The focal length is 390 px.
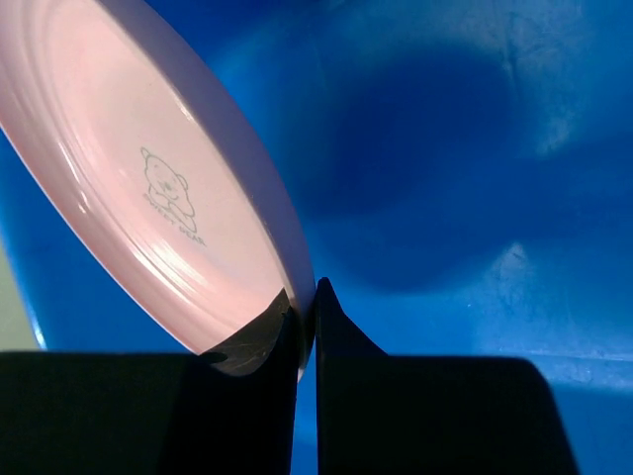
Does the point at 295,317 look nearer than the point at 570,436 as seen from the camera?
Yes

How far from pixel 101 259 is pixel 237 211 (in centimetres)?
11.9

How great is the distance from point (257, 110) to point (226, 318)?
158mm

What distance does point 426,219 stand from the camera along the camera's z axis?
0.212 metres

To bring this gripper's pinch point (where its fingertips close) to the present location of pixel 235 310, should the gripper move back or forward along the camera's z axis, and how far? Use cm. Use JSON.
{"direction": "forward", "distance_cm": 3.8}

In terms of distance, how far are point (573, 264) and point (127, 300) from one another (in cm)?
34.3

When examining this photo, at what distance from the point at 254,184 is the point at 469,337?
16.3 cm

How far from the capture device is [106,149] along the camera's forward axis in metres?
0.177

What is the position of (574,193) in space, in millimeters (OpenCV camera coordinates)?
(105, -17, 162)

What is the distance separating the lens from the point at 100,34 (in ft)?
0.397

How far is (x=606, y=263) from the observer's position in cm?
16.0

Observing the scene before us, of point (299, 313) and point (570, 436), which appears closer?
point (299, 313)

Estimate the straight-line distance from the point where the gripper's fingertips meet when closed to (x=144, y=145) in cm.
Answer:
8.6

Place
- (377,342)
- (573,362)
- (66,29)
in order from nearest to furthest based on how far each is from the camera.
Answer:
(66,29), (573,362), (377,342)

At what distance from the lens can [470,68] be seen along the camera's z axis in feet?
0.581

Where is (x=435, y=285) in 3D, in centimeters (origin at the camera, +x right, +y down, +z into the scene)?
(6.2, 2.8, 21.8)

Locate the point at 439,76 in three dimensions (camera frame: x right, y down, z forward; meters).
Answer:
(0.056, -0.077, 0.188)

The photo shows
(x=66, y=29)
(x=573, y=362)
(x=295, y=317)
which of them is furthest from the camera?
(x=573, y=362)

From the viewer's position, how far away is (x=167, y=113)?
0.425 feet

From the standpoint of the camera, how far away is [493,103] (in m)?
0.175

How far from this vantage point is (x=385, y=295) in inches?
9.62

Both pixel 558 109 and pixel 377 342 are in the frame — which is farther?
pixel 377 342

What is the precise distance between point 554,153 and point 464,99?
1.86 inches

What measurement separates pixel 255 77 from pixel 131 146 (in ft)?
0.444

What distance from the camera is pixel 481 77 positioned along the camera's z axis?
0.175 meters

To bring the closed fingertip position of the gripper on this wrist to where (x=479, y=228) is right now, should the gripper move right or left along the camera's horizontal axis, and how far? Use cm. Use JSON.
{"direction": "right", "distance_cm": 8.3}

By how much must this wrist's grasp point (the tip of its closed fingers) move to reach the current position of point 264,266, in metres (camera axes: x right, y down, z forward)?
(-0.018, -0.007, 0.003)
